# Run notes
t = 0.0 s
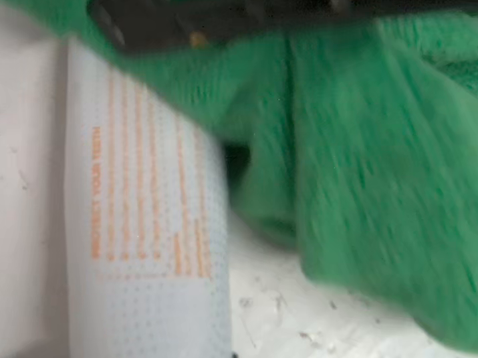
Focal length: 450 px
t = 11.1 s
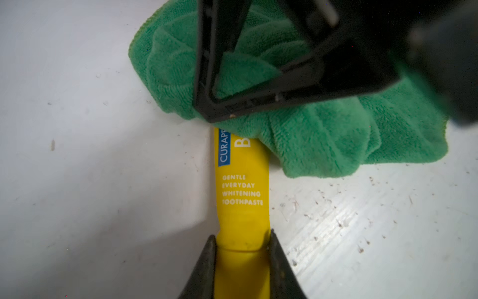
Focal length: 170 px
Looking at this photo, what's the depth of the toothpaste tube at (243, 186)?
Approximately 0.09 meters.
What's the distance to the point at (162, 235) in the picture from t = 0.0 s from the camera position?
0.09 meters from the camera.
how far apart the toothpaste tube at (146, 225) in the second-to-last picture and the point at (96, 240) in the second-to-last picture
Looks like 0.01 meters.
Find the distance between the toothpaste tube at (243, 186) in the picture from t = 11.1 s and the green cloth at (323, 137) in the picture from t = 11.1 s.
Roughly 0.05 meters.
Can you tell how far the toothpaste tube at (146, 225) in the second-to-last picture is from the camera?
Roughly 0.09 meters.
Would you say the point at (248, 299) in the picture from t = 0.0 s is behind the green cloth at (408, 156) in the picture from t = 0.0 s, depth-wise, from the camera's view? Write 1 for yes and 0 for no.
1
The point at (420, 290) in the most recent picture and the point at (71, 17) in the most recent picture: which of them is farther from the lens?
I'd go with the point at (71, 17) in the most recent picture.
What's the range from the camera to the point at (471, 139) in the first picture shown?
That's 0.09 meters.
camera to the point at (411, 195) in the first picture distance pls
0.08 meters.
